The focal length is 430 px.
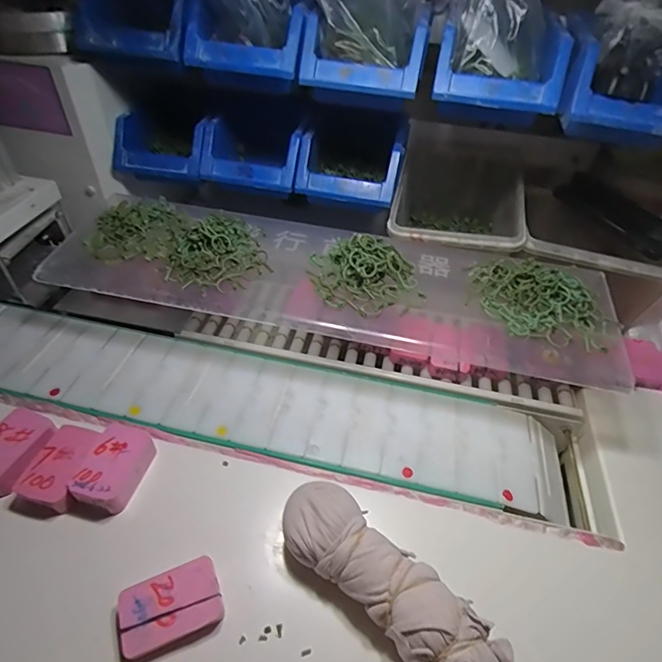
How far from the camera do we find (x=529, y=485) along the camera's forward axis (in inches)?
16.62

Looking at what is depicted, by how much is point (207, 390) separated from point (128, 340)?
0.14 metres

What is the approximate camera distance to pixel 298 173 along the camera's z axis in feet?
1.77

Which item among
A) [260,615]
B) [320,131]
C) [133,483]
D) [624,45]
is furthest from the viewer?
[320,131]

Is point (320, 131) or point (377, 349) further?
point (320, 131)

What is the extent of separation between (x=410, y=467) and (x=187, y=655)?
0.780 feet

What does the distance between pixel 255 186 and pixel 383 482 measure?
384mm

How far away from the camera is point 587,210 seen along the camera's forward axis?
0.64m

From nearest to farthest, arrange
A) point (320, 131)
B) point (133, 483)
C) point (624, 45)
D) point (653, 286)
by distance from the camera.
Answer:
1. point (133, 483)
2. point (624, 45)
3. point (653, 286)
4. point (320, 131)

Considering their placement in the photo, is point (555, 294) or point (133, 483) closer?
point (133, 483)

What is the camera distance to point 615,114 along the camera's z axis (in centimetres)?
41.8

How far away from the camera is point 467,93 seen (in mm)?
438

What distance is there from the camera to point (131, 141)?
602mm

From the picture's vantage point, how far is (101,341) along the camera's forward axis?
53.1cm

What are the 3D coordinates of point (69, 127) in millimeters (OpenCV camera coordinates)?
(-342, -266, 565)

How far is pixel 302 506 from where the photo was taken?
354mm

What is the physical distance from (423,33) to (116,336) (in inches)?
18.95

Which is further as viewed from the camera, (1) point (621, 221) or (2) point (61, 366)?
(1) point (621, 221)

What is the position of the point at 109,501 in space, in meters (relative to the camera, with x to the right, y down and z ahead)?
(-0.192, 0.149, 0.376)

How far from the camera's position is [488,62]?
430 mm

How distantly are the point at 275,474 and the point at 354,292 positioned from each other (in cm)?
20.1

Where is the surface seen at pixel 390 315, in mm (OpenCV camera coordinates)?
(62, -16, 449)

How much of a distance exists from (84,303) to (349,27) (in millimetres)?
480
